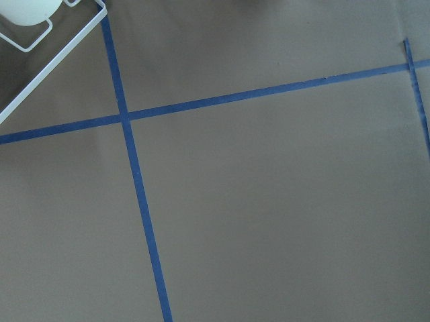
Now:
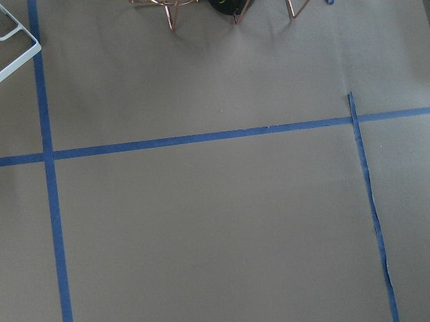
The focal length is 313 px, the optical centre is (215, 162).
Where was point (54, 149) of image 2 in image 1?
[128, 111]
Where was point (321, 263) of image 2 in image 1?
[382, 207]
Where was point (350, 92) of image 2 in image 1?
[406, 39]
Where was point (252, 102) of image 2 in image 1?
[310, 54]
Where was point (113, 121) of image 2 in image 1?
[179, 80]
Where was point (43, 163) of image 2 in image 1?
[120, 124]
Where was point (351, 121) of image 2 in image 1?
[408, 68]
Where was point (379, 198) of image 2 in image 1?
out of view
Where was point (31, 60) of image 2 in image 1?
[99, 24]
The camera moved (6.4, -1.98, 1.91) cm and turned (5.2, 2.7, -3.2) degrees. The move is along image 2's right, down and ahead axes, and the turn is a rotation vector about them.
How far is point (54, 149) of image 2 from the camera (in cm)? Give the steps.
Match in image 1: (128, 111)
Lens distortion: small
Without the rotation = (128, 111) rotated by (-5.2, -2.7, 3.2) degrees = (115, 134)
Parallax in x = 115 - 54 = 61 px
Pixels from centre = 115 - 215 = -100 px
Depth = (focal length * move right - pixels from centre * move ahead) / parallax = (313 * 6.4 - (-100) * 1.91) / 61 = (2003.2 - (-191)) / 61 = 2194.2 / 61 = 36.0 cm
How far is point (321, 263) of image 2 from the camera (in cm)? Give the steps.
Match in image 1: (382, 207)
Lens distortion: small
Without the rotation = (382, 207) rotated by (-5.2, -2.7, 3.2) degrees = (363, 244)
Parallax in x = 363 - 321 = 42 px
Pixels from centre = 363 - 215 = 148 px
Depth = (focal length * move right - pixels from centre * move ahead) / parallax = (313 * 6.4 - 148 * 1.91) / 42 = (2003.2 - 282.68) / 42 = 1720.52 / 42 = 41.0 cm
